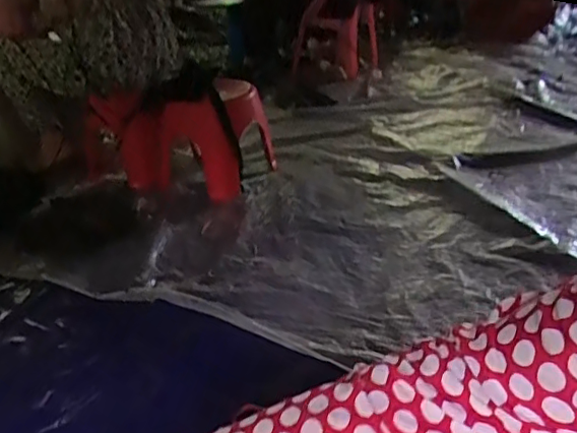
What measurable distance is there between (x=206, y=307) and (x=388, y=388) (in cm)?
96.9

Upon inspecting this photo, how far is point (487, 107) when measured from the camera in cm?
267.5

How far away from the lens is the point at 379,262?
1410 millimetres

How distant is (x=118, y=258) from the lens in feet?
4.839

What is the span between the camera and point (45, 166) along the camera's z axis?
203.6cm

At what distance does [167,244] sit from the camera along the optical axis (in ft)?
4.971

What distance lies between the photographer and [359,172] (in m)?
1.982

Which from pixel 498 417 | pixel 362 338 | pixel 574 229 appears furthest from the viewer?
pixel 574 229

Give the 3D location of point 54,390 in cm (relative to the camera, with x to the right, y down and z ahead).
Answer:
(-44.0, 32.8, 108.4)

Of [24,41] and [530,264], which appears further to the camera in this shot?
[24,41]

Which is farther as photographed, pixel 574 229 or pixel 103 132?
pixel 103 132

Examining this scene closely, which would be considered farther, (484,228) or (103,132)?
(103,132)

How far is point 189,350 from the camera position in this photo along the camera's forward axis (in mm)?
1112

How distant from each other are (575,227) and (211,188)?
102.5 centimetres

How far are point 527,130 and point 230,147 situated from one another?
1288 millimetres

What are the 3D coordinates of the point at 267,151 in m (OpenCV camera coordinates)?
(-0.073, -0.226, 2.016)

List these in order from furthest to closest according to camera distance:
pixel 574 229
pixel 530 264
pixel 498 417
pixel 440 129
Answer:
pixel 440 129 → pixel 574 229 → pixel 530 264 → pixel 498 417

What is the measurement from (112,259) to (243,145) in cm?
71.4

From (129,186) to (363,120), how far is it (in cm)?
105.9

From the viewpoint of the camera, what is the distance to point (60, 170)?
2014 millimetres

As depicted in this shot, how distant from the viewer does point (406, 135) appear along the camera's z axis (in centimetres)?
230.3

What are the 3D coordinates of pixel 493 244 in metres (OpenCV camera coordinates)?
(0.533, 0.073, 1.500)

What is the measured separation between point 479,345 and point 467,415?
3.3 cm
